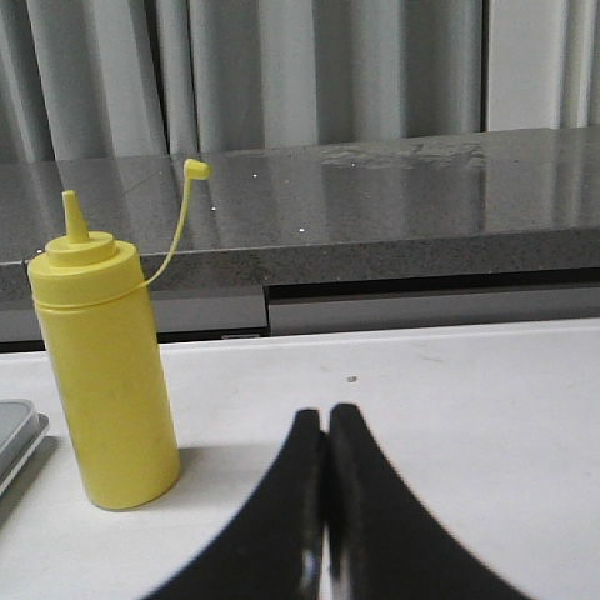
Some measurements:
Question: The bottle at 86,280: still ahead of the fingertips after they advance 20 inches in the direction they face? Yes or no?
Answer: no

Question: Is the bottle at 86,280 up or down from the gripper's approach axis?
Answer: down

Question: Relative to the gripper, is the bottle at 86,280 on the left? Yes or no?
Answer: yes

